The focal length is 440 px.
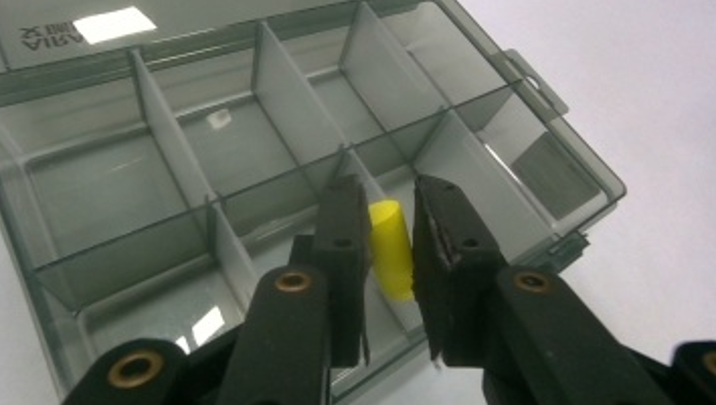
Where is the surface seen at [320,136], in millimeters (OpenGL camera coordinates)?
(-14, 24, -162)

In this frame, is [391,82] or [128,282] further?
[391,82]

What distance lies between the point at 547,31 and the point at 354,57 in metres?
0.162

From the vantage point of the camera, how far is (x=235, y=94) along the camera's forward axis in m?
0.192

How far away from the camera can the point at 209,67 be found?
0.622ft

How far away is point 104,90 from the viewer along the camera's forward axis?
0.177 metres

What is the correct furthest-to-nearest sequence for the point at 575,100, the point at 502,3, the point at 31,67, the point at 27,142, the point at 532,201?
the point at 502,3, the point at 575,100, the point at 532,201, the point at 27,142, the point at 31,67

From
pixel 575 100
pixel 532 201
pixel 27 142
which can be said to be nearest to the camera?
pixel 27 142

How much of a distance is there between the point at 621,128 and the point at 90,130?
283 millimetres

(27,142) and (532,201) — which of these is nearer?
(27,142)

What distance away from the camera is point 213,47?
0.160m

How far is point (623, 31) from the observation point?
12.67 inches

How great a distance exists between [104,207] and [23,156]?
0.036 m

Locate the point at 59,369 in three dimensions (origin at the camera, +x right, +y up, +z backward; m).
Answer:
(-0.068, -0.038, -0.098)

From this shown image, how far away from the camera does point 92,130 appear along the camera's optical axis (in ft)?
0.550

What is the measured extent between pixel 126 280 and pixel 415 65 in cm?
13.2

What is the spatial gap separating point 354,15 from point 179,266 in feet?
0.413

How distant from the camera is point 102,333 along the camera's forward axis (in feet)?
0.452

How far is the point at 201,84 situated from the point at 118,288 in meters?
0.093

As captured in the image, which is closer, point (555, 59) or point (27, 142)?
point (27, 142)

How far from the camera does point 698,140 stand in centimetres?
28.4

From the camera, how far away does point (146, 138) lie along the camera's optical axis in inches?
6.78

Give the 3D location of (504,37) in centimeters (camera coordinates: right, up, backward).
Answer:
(9.3, 10.5, -27.7)
